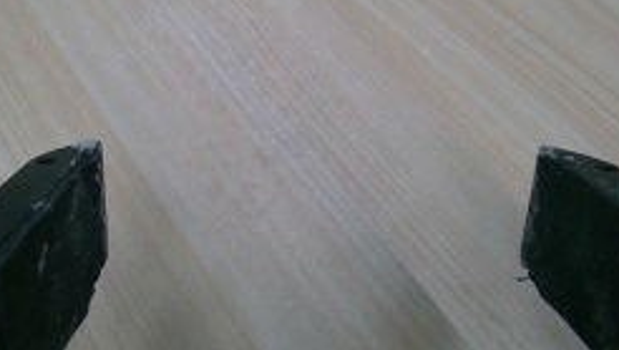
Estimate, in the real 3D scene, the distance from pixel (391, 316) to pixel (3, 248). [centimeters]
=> Straight line: 8.7 centimeters.
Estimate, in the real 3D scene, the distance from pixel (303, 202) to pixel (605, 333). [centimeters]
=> Straight line: 6.8 centimeters.
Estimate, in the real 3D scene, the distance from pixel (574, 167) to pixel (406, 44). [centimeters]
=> Straight line: 8.1 centimeters.
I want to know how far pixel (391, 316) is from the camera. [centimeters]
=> I'd estimate 12.6 centimeters.
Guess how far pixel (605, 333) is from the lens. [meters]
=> Roughly 0.084 meters from the viewpoint.
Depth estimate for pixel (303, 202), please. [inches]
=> 5.3 inches.
